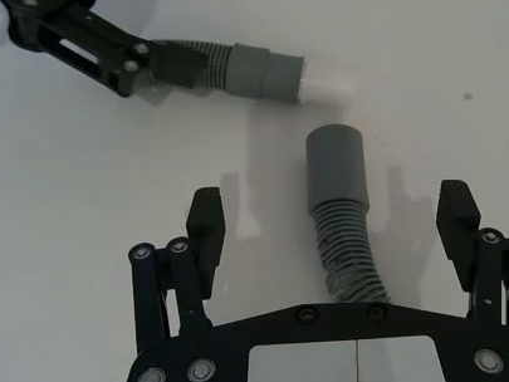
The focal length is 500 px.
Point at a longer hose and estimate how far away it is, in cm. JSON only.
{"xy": [344, 250], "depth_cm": 17.9}
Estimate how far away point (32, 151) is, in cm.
22.4
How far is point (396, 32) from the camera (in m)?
0.27
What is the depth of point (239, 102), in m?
0.24
